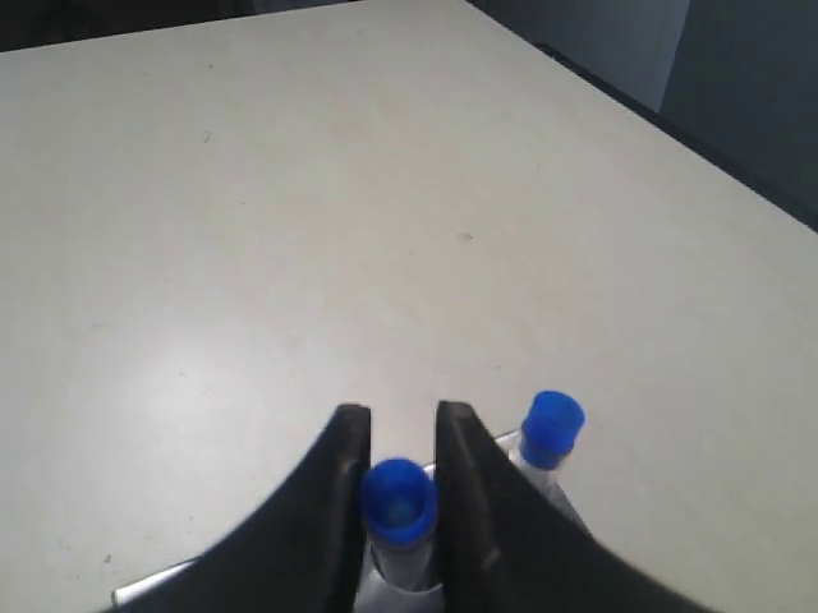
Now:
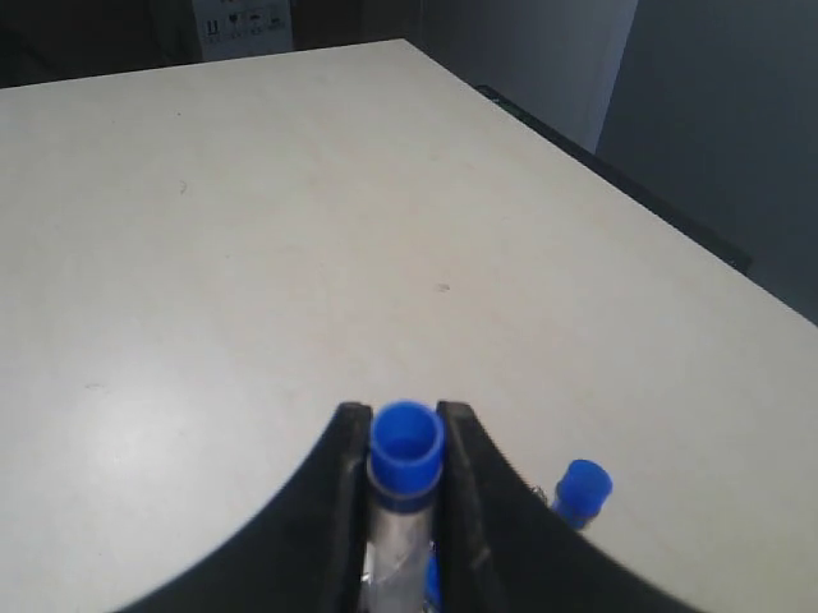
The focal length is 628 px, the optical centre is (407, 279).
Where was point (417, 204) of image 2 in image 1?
[446, 154]
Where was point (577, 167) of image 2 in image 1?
[626, 115]
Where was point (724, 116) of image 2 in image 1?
[803, 65]
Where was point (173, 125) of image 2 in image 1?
[205, 78]
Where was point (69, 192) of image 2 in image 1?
[97, 142]
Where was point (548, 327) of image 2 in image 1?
[578, 279]
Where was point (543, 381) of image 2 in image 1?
[567, 335]
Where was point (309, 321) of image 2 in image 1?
[321, 268]
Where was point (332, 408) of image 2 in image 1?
[336, 355]
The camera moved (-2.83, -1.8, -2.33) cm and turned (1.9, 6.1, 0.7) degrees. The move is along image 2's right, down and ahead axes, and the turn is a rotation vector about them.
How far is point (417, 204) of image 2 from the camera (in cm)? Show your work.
Match in image 1: (446, 154)
Lens distortion: small
Corrected for the turn = (446, 154) rotated by (-1.9, -6.1, -0.7) degrees = (378, 176)
Parallax in x = 378 - 417 = -39 px
Pixels from centre = 378 - 407 = -29 px
Depth = (focal length × move right - pixels from centre × move ahead) / parallax = (628 × (-2.83) - (-29) × (-2.33)) / (-39) = (-1777.24 - 67.57) / (-39) = -1844.81 / (-39) = 47.3 cm
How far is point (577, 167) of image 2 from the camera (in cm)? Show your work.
Match in image 1: (626, 115)
Lens distortion: small
Corrected for the turn = (626, 115) rotated by (-1.9, -6.1, -0.7) degrees = (550, 140)
Parallax in x = 550 - 577 = -27 px
Pixels from centre = 550 - 407 = 143 px
Depth = (focal length × move right - pixels from centre × move ahead) / parallax = (628 × (-2.83) - 143 × (-2.33)) / (-27) = (-1777.24 - (-333.19)) / (-27) = -1444.05 / (-27) = 53.5 cm
